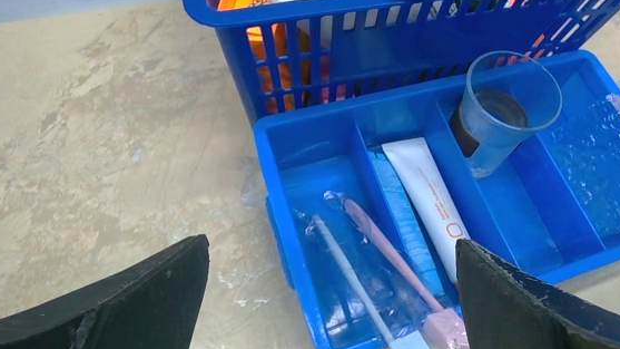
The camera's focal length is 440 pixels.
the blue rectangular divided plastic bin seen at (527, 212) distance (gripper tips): 33.9 cm.
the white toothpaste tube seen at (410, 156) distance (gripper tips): 29.7 cm.
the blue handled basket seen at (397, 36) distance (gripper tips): 22.9 cm.
